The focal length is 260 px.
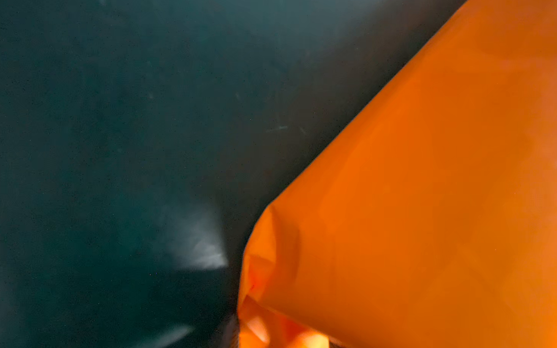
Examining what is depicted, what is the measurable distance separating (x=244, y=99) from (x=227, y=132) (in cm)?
1.2

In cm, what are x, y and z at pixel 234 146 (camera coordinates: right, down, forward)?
(-1.4, -0.8, 8.5)

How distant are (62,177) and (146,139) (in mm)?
20

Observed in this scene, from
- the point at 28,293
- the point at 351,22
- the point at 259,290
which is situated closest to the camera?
the point at 28,293

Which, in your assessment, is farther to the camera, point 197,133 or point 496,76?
point 496,76

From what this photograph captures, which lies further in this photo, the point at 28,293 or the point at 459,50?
the point at 459,50

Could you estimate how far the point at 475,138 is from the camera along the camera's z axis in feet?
0.308

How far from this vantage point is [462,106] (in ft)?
0.324

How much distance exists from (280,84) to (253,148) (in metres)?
0.023

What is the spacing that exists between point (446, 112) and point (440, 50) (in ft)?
0.092

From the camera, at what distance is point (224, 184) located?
85 mm

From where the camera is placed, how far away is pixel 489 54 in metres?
0.104

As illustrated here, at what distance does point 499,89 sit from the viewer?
0.099m

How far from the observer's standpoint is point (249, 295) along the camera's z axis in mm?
85

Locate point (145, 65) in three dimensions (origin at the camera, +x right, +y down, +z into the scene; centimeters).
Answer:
(-3.5, -2.6, 6.8)

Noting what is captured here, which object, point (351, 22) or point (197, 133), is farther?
point (351, 22)

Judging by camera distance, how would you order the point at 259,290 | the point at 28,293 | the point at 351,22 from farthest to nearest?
the point at 351,22, the point at 259,290, the point at 28,293

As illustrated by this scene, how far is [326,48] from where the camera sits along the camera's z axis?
9.9 cm

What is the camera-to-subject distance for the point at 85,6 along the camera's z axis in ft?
0.198

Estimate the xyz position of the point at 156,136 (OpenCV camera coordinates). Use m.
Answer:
(-0.034, -0.010, 0.072)

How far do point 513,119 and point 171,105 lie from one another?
0.392 ft

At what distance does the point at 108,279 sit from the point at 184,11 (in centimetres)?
7.2

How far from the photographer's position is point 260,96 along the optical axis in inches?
3.43
